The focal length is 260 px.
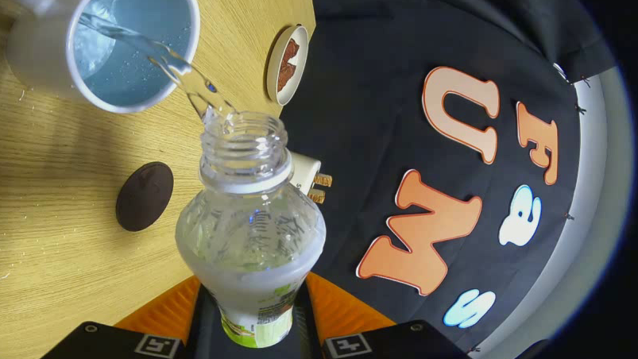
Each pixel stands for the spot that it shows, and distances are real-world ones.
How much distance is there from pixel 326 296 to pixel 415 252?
67.1 centimetres

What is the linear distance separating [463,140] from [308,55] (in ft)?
1.904

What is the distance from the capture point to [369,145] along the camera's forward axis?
0.725m

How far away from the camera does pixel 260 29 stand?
38.1 cm

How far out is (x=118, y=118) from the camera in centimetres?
18.5

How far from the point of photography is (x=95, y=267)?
0.689 ft

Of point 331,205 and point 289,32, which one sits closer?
point 289,32

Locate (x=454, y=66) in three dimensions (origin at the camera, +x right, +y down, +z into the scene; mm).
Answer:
(513, -436, 759)

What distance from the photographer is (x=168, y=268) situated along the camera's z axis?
42.5 cm

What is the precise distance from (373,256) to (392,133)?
39.6 centimetres

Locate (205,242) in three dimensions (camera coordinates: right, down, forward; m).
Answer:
(-0.039, 0.027, 0.084)

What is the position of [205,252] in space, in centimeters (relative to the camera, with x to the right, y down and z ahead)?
(-3.9, 3.1, 8.3)

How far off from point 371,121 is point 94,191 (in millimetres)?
694

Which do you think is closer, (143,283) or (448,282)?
(143,283)

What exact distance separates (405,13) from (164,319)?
1146mm

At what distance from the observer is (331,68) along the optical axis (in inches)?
29.43

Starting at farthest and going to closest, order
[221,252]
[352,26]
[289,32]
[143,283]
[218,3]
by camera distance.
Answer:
[352,26]
[289,32]
[143,283]
[218,3]
[221,252]

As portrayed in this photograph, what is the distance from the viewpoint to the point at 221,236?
0.084 metres

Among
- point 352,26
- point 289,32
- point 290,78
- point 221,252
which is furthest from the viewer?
point 352,26

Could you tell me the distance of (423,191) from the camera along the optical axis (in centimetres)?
71.1

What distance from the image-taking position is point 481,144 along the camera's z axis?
73.0cm

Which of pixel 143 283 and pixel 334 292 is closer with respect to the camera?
pixel 334 292

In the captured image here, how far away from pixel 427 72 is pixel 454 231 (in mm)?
572
